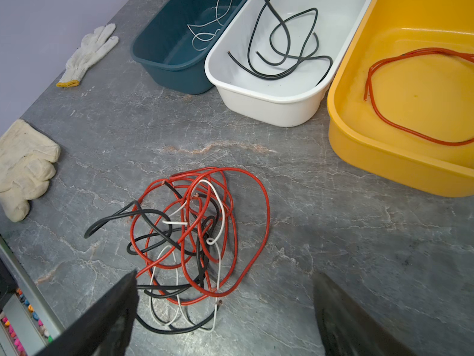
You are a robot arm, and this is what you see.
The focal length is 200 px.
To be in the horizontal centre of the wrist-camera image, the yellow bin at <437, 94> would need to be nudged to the left.
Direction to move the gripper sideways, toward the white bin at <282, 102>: right.
